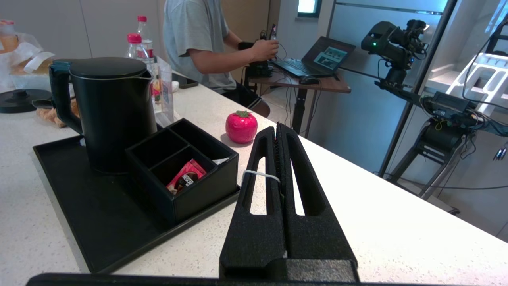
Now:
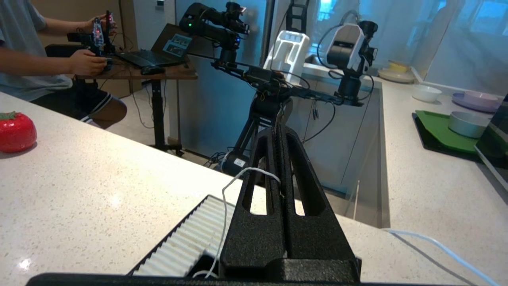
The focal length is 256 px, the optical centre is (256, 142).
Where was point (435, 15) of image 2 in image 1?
out of view
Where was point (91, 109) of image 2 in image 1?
hidden
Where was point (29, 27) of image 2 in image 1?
[220, 37]
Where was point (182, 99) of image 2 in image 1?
[316, 108]
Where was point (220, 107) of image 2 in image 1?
[355, 122]
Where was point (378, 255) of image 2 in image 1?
out of view
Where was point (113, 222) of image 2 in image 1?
[345, 226]
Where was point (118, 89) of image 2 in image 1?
hidden
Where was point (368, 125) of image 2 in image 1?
out of view
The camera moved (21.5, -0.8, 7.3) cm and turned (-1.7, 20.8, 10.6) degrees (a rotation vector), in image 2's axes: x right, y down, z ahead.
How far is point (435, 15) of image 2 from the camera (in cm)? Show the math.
Same point in image 1: out of view, so can't triangulate
Depth by eye ≈ 141.0 cm
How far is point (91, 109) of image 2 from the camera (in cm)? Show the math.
Same point in image 1: hidden, so can't triangulate
Depth by eye ≈ 130.1 cm
